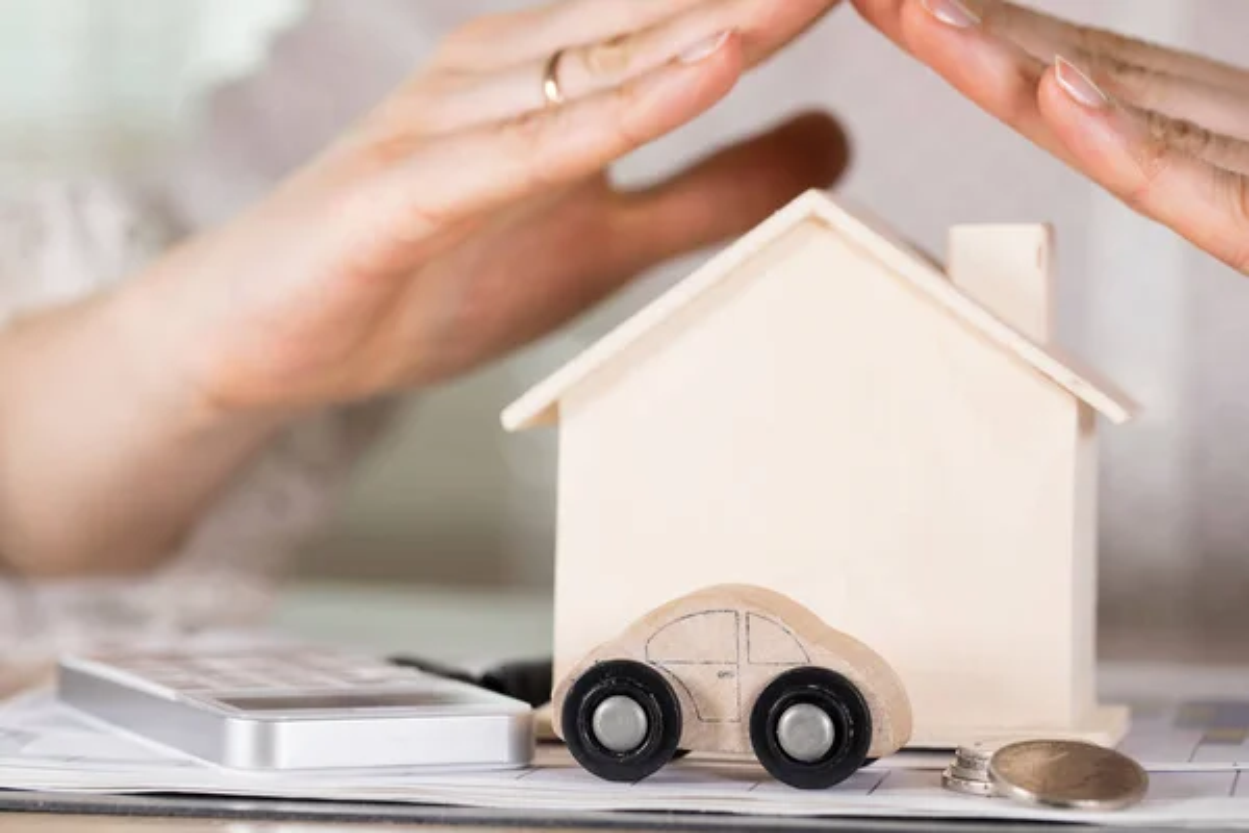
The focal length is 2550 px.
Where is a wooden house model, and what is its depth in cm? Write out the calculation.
Location: (848, 461)
Edge pixels: (573, 361), (1091, 554)
Size in the image = √((1091 − 573)² + (554 − 361)²) = 553 px
Actual size ≈ 10.0 cm
Depth = focal length × actual size / size in the image = 2550 × 10.0 / 553 = 46.1 cm
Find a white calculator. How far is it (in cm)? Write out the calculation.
Location: (298, 711)
Edge pixels: (57, 686), (531, 731)
Size in the image = √((531 − 57)² + (731 − 686)²) = 476 px
Actual size ≈ 8.4 cm
Depth = focal length × actual size / size in the image = 2550 × 8.4 / 476 = 45.0 cm
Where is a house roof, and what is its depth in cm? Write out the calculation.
Location: (883, 255)
Edge pixels: (502, 417), (1120, 392)
Size in the image = √((1120 − 502)² + (417 − 392)²) = 619 px
Actual size ≈ 11.1 cm
Depth = focal length × actual size / size in the image = 2550 × 11.1 / 619 = 45.7 cm
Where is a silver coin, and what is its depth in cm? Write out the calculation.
Location: (1068, 775)
Edge pixels: (989, 767), (1148, 784)
Size in the image = √((1148 − 989)² + (784 − 767)²) = 160 px
Actual size ≈ 2.6 cm
Depth = focal length × actual size / size in the image = 2550 × 2.6 / 160 = 41.4 cm
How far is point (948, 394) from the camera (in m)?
0.460
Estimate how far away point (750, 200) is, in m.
0.629
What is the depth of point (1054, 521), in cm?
45.8
